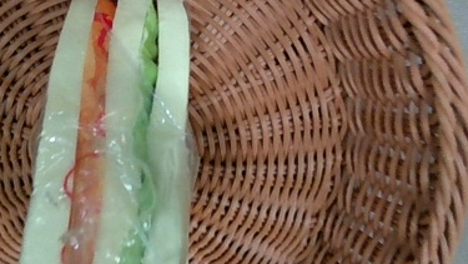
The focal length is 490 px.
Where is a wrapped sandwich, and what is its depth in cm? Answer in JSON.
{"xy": [110, 188], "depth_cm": 15.1}
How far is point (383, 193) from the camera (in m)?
0.212
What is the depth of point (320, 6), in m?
0.204
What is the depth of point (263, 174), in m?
0.231
